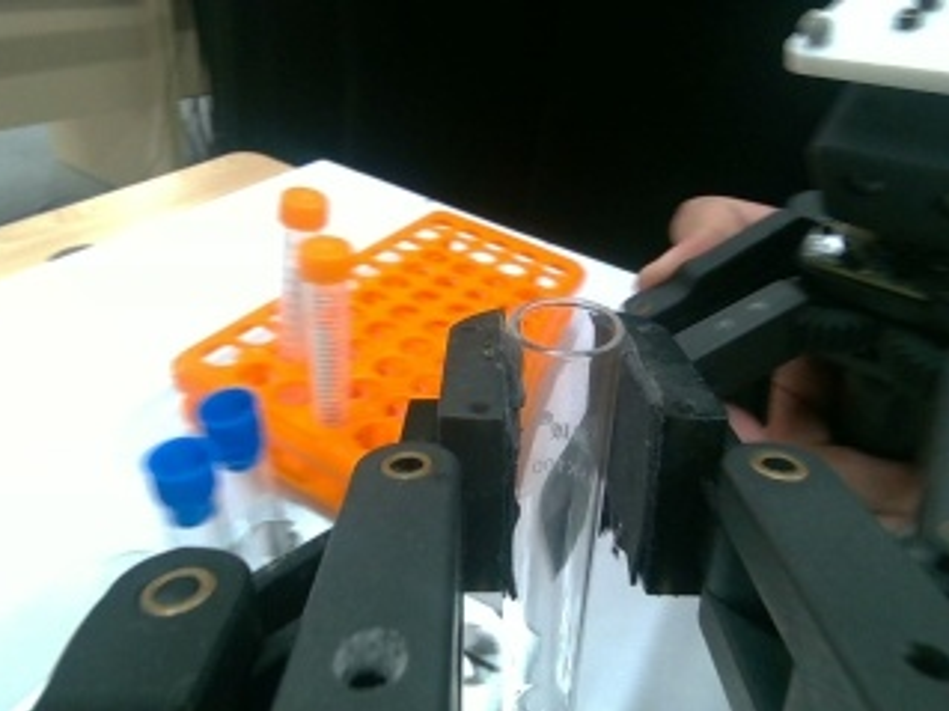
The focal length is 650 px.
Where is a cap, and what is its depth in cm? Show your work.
Location: (227, 409)
Endpoints: (223, 389), (240, 468)
Apparent span = √((240 - 223)² + (468 - 389)²) = 81 px
Actual span ≈ 2.2 cm
Distance from the camera = focal length × actual span / apparent span = 650 × 2.2 / 81 = 17.7 cm
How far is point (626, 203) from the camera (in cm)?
112.3
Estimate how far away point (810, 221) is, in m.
0.163
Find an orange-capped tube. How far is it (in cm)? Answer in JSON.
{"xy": [328, 260], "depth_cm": 23.4}
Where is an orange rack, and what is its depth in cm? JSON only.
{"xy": [450, 269], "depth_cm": 40.3}
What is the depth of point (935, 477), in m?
0.113
